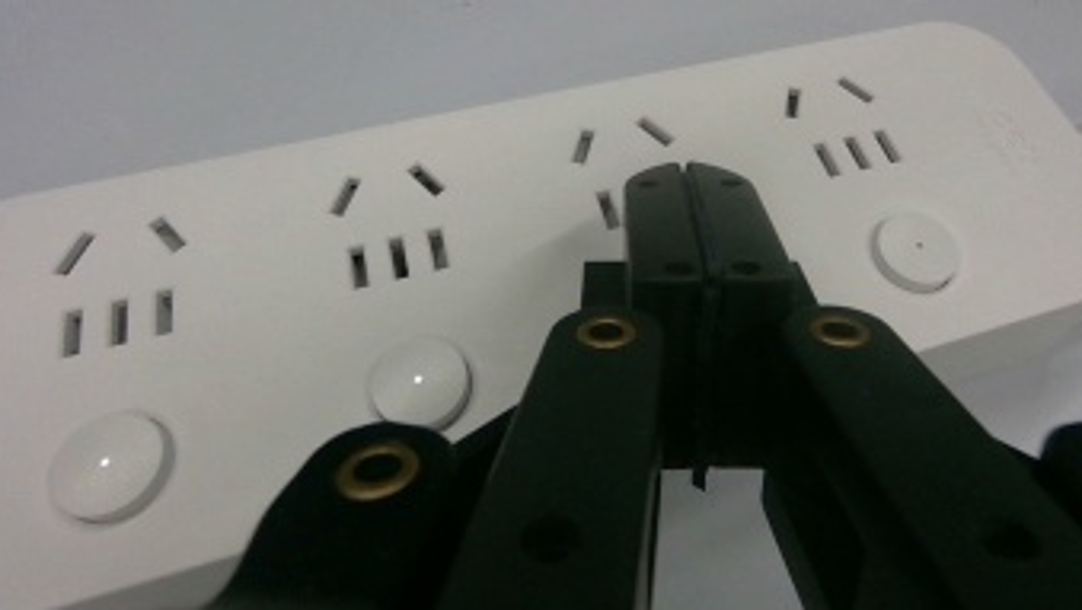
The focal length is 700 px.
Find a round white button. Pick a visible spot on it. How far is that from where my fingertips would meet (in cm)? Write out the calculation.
Where the fingertips would meet: pixel (662, 225), depth: about 10.8 cm
Round white button: pixel (419, 381), depth: about 10.2 cm
Forward = object depth - fingertip depth = 10.2 - 10.8 = -0.6 cm
Right of the fingertips: about -3.6 cm
Down from the fingertips: about 2.3 cm
Total distance = sqrt(forward^2 + right^2 + down^2) = sqrt((-0.6)^2 + (-3.6)^2 + 2.3^2) = 4.3 cm
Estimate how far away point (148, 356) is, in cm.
10.3
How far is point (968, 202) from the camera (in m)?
0.126
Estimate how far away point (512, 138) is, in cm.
12.7
